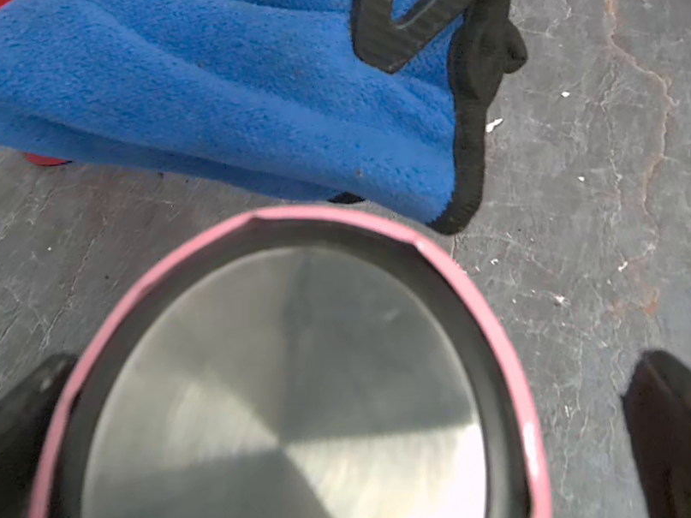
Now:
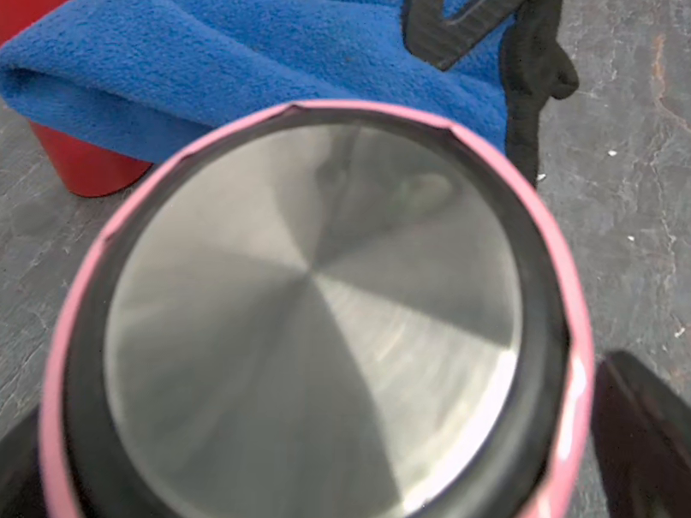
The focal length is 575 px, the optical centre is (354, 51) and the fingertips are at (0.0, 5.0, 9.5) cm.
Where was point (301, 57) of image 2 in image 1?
[249, 72]
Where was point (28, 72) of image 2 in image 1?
out of view
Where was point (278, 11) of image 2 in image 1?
[223, 24]
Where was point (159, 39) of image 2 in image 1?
[98, 64]
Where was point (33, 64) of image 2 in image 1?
out of view
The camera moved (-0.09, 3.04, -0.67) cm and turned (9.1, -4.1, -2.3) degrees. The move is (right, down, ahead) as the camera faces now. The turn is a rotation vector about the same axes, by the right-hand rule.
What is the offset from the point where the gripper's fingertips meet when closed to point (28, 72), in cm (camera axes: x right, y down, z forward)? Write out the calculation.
In image 1: out of view, so can't triangulate
Estimated depth ~ 16.4 cm
Right of the camera = (x - centre x) * depth / focal length = (28 - 354) * 16.4 / 575 = -9.3 cm
Down from the camera = (y - centre y) * depth / focal length = (72 - 51) * 16.4 / 575 = 0.6 cm
From the fingertips = (right, down, depth) - fingertips = (-9.3, 0.6, 16.4) - (0.0, 5.0, 9.5) = (-9.3, -4.4, 6.9) cm
Between the fingers? no
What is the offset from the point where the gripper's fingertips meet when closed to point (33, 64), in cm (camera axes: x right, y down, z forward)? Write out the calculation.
In image 1: out of view, so can't triangulate
Estimated depth ~ 15.9 cm
Right of the camera = (x - centre x) * depth / focal length = (33 - 354) * 15.9 / 575 = -8.9 cm
Down from the camera = (y - centre y) * depth / focal length = (64 - 51) * 15.9 / 575 = 0.4 cm
From the fingertips = (right, down, depth) - fingertips = (-8.9, 0.4, 15.9) - (0.0, 5.0, 9.5) = (-8.9, -4.6, 6.4) cm
Between the fingers? no
